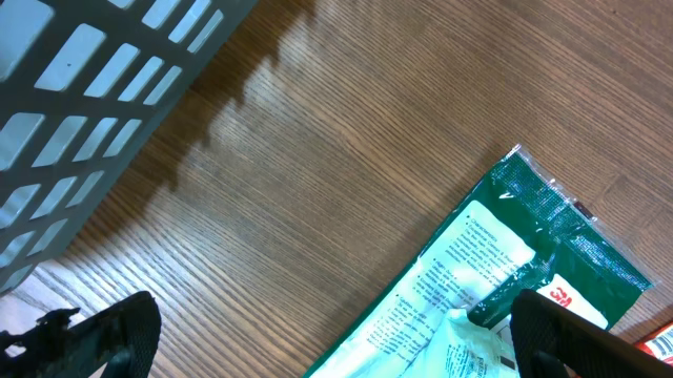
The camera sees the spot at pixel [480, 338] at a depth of 0.203 m.
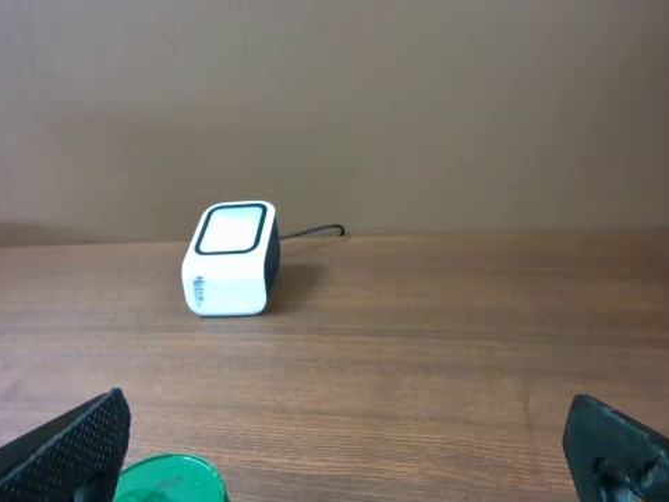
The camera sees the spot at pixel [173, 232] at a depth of 0.700 m.
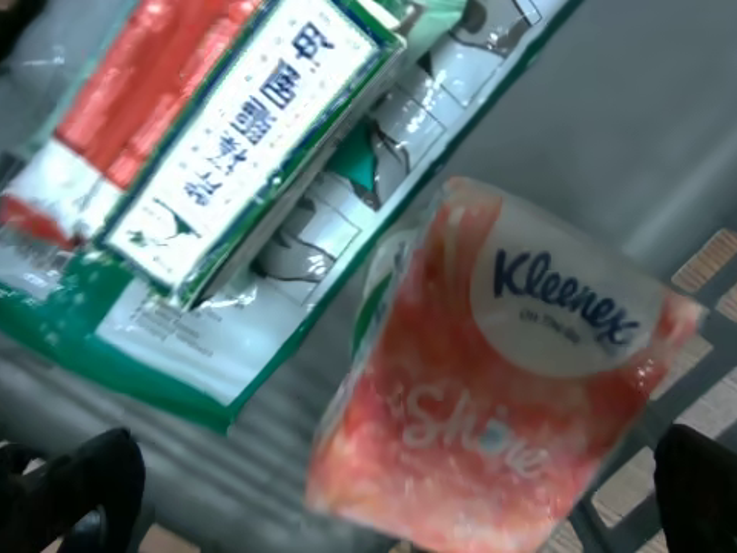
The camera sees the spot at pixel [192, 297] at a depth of 0.140 m.
